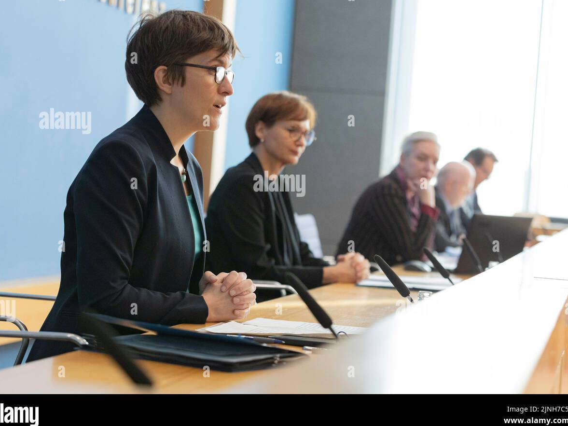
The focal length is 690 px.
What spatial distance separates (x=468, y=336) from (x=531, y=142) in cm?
651

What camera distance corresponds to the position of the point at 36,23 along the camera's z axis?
3148 mm

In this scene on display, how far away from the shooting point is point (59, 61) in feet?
11.0

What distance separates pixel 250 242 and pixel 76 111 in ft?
4.82

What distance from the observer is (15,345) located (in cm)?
313

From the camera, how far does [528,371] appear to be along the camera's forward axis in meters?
0.71

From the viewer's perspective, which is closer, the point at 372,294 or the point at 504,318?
the point at 504,318

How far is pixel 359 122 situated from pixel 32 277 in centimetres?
414

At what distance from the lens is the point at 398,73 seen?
6831mm

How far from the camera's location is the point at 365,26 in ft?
22.2

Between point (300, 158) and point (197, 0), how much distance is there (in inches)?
93.2

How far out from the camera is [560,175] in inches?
271

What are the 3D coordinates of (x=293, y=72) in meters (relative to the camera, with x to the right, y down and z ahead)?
(0.10, -1.40, 6.88)

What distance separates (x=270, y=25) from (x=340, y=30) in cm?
90

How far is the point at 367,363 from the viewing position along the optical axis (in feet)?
2.15

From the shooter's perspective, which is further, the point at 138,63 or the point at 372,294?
the point at 372,294

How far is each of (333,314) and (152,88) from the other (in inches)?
31.0

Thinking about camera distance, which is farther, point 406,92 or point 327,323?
point 406,92

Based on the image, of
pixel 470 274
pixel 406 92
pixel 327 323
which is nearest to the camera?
pixel 327 323

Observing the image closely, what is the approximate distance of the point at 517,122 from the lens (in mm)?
6835

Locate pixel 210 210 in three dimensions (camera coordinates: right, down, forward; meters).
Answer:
(-0.28, -0.01, 2.60)

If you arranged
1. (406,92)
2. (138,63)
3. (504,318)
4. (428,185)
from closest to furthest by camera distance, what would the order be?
(504,318), (138,63), (428,185), (406,92)

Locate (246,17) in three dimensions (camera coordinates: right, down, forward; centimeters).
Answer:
(-31, -161, 566)
